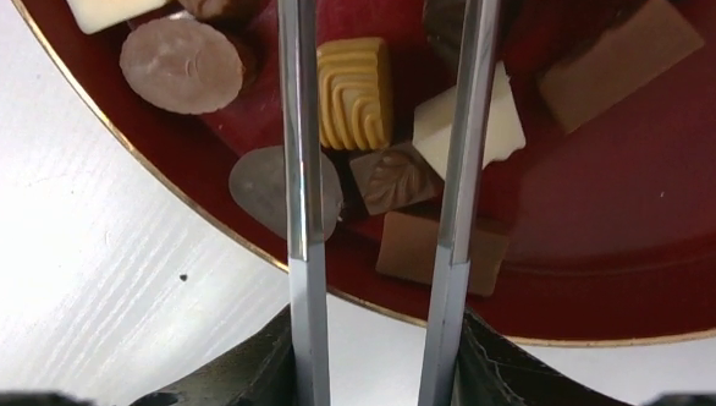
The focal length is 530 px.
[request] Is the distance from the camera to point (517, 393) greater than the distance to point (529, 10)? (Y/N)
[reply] N
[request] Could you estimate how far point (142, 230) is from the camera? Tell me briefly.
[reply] Estimated at 194 mm.
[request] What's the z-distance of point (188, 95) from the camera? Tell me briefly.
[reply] 149 mm, roughly.
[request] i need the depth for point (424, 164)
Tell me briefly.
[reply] The depth is 144 mm.
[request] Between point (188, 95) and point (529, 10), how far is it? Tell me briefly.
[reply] Around 94 mm.
